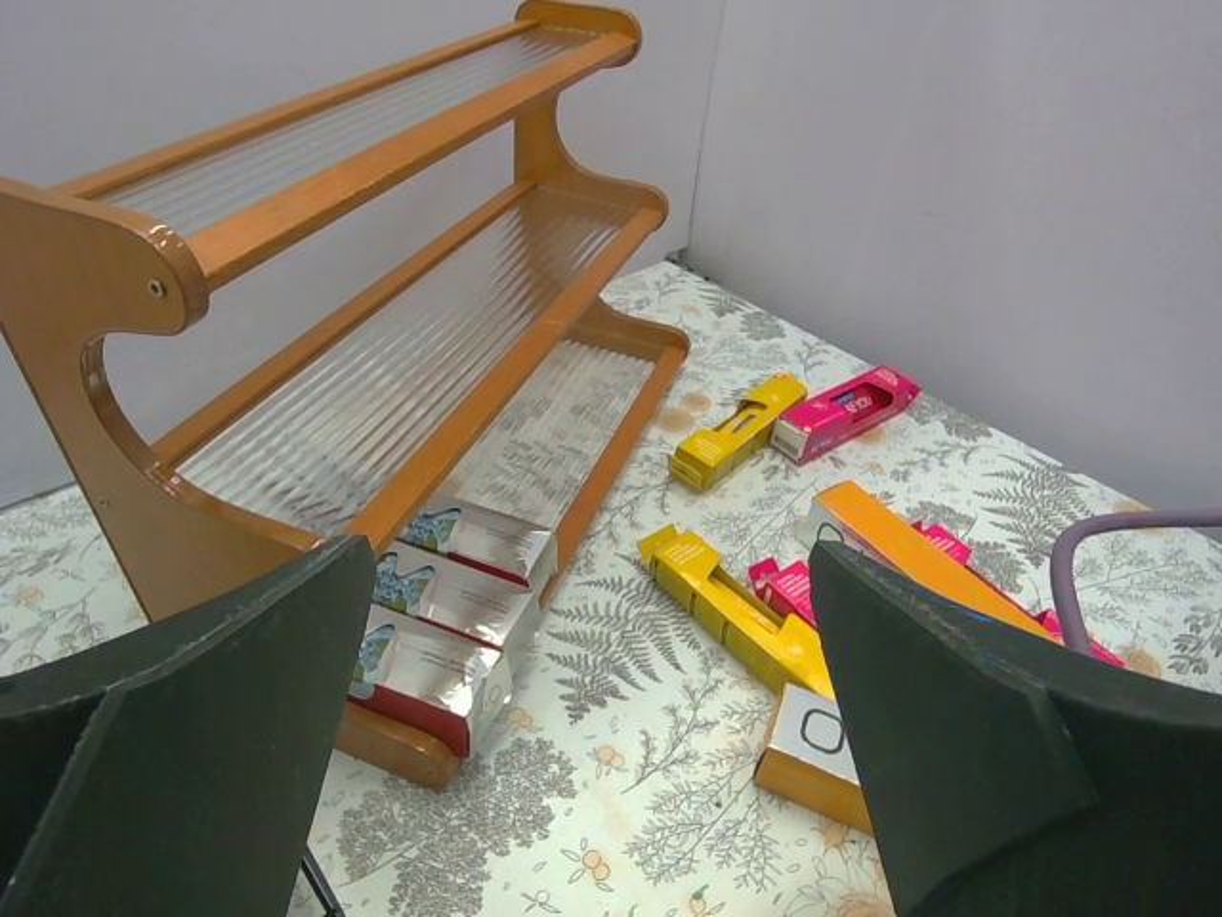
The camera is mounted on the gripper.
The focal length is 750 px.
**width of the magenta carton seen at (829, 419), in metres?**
About 0.048m

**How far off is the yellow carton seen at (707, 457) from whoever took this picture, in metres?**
About 0.605m

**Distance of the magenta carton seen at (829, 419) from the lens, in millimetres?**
About 656mm

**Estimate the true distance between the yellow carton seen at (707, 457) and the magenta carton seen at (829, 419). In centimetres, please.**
About 13.0cm

